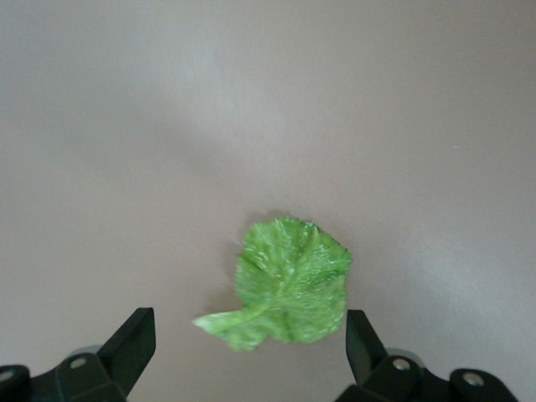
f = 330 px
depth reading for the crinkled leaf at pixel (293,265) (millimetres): 325
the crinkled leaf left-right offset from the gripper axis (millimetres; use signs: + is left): -33
